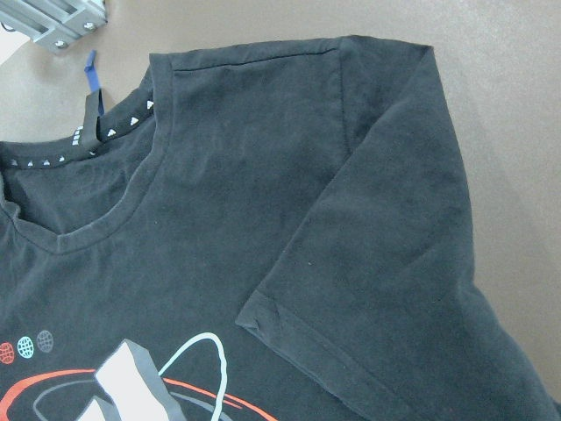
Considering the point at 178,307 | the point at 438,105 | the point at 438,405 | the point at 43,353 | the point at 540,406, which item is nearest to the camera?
the point at 540,406

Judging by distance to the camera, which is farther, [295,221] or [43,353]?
[43,353]

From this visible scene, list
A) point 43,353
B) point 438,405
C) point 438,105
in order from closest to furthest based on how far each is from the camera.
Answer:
point 438,405, point 438,105, point 43,353

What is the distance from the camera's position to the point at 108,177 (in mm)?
316

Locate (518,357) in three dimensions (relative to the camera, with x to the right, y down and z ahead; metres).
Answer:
(0.102, 0.064, 0.174)

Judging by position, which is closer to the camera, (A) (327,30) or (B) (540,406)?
(B) (540,406)

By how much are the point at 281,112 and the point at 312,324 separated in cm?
13.2

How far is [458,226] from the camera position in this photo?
19.5cm

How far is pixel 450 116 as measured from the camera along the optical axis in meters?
0.227

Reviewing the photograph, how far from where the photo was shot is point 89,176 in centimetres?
32.4

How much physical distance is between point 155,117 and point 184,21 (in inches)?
3.07

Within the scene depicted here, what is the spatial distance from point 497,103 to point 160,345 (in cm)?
25.7

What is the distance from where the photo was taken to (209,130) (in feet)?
0.929

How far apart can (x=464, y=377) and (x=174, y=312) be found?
0.598 feet

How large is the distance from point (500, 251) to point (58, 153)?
333 millimetres

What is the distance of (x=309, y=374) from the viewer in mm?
233

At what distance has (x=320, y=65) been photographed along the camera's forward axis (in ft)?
0.830

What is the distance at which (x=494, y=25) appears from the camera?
22.4 cm

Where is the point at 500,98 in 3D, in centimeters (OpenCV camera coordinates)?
(11.8, -6.0, 21.8)

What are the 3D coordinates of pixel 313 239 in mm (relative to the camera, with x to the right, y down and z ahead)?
(18, 17, 235)

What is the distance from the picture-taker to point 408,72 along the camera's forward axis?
0.233 m

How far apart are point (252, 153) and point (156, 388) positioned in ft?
0.564

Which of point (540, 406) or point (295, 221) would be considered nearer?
point (540, 406)
